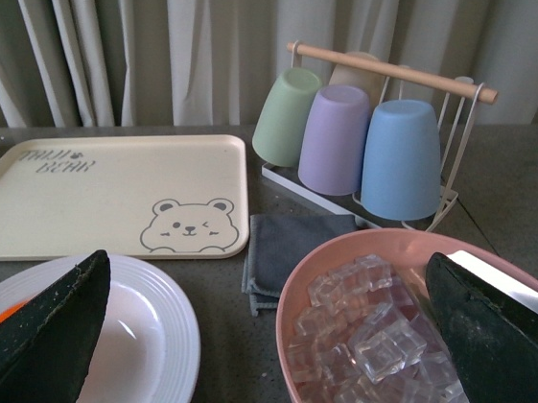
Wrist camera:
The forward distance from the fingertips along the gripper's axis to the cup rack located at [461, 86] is 0.287 m.
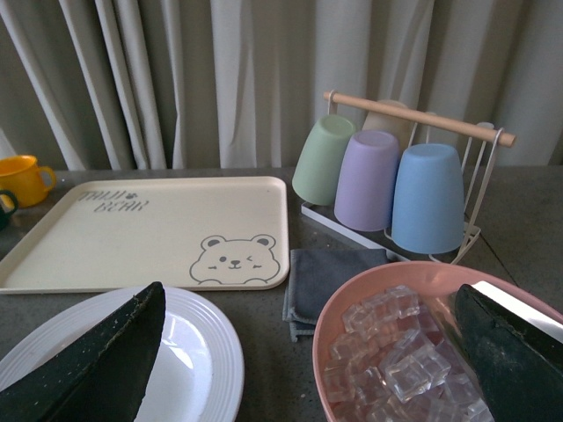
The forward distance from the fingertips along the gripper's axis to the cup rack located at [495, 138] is 0.275 m.
